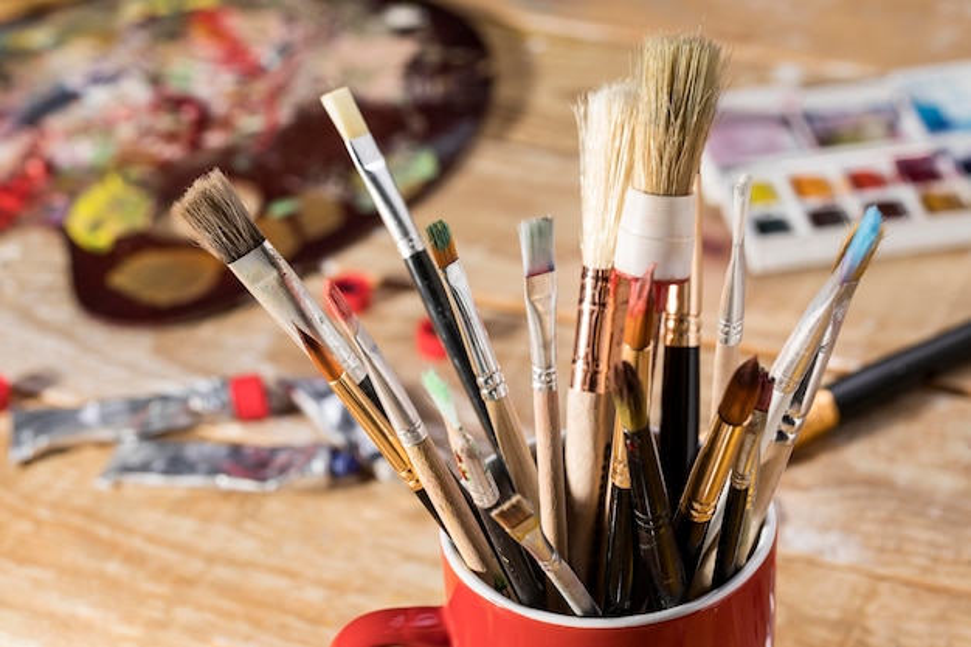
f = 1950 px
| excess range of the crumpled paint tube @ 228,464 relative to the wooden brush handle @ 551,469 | 21.1 cm |
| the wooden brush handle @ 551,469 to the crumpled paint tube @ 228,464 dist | 23.7 cm |
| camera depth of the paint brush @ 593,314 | 47.5 cm |
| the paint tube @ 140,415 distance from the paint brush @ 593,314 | 29.8 cm |
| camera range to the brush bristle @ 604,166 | 47.4 cm |
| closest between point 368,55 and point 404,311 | point 404,311 |
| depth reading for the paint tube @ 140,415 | 72.8 cm |
